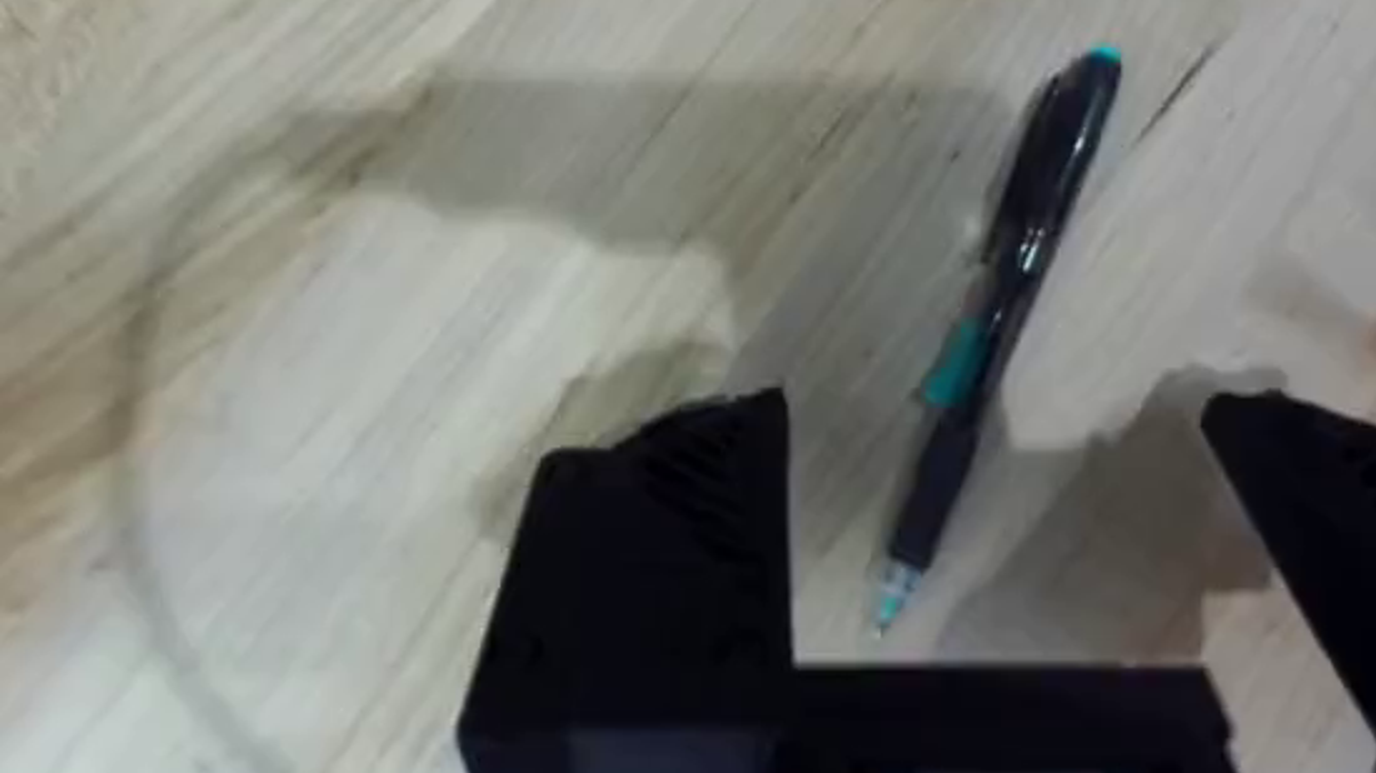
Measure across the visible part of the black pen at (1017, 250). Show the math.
Actual span ~ 14.3 cm
Edges: (875, 618), (1094, 51)
Span in pixels = sqrt((1094 - 875)**2 + (618 - 51)**2) = 608 px
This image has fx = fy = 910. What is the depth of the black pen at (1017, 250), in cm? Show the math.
Depth = focal length * actual span / span in pixels = 910 * 14.3 / 608 = 21.4 cm
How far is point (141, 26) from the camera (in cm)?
19.4
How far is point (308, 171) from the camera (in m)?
0.200
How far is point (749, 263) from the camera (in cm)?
21.2
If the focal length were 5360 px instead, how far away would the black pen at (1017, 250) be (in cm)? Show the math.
Depth = focal length * actual span / span in pixels = 5360 * 14.3 / 608 = 126.1 cm
